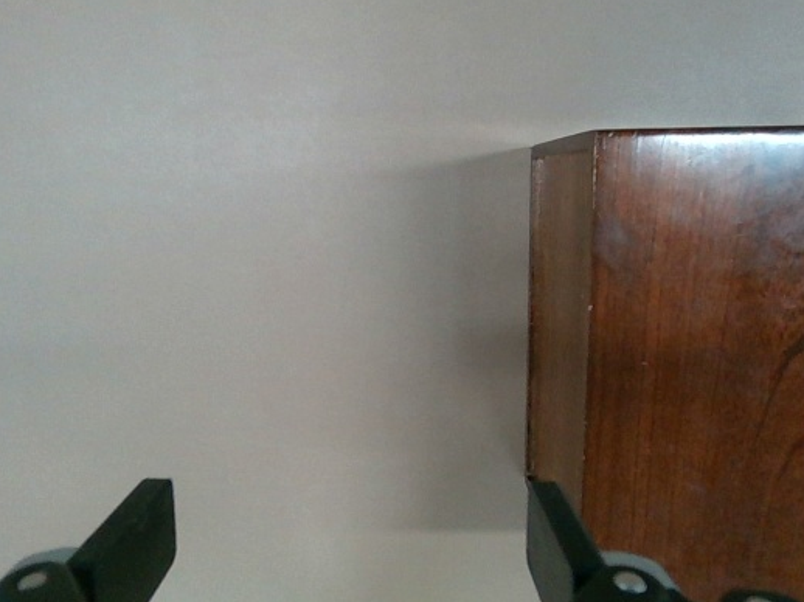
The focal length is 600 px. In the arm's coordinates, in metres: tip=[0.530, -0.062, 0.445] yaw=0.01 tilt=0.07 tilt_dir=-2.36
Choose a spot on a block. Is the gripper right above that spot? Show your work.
Block: at (705, 286)
Spot straight below the gripper: (400, 286)
Offset right in the image ≈ 0.204 m
Offset up in the image ≈ 0.027 m
Image right, in the arm's axes = (cos(yaw), sin(yaw)) = (cos(0.01), sin(0.01)) = (1.000, 0.010)
Image up, in the arm's axes = (-sin(yaw), cos(yaw)) = (-0.010, 1.000)
Move = offset right · image right + offset up · image up = 0.204 · (1.000, 0.010) + 0.027 · (-0.010, 1.000) = (0.204, 0.029) m
New position = tip + move = (0.530, -0.062) + (0.204, 0.029) = (0.734, -0.033) m
Distance to move = √(0.204² + 0.029²) = 0.206 m
Lined up (within 0.02 m)? 0.206 ≥ 0.02, so no
